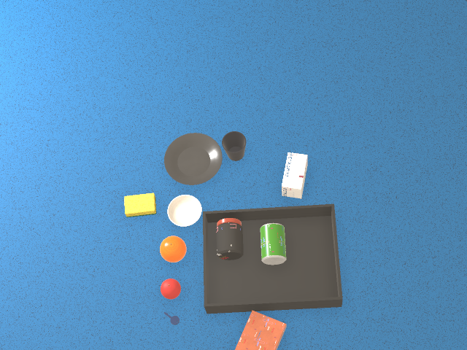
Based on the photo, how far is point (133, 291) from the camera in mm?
2569

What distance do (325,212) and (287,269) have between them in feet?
0.69

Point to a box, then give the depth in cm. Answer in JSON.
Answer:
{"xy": [294, 175], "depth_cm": 261.6}

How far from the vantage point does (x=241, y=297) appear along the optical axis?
8.303ft

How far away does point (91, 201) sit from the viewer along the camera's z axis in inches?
106.75

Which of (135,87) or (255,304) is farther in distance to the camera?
(135,87)

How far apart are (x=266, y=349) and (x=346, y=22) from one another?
1183 millimetres

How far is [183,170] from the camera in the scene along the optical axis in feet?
8.95

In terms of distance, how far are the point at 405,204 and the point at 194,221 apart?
25.82 inches

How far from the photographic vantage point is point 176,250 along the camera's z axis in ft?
8.34

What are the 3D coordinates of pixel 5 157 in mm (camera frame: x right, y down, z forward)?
(-756, -57, 2807)

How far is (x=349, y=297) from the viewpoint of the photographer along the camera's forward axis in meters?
2.51

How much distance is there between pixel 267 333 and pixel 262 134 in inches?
26.49

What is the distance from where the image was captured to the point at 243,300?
2525 millimetres

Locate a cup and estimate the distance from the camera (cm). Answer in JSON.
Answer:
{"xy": [234, 145], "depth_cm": 274.8}

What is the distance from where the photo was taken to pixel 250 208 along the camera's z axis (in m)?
2.66

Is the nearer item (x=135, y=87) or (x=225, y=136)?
(x=225, y=136)

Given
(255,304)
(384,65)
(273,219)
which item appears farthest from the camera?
(384,65)

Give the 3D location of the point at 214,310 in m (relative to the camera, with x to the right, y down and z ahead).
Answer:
(-0.055, 0.401, 2.495)
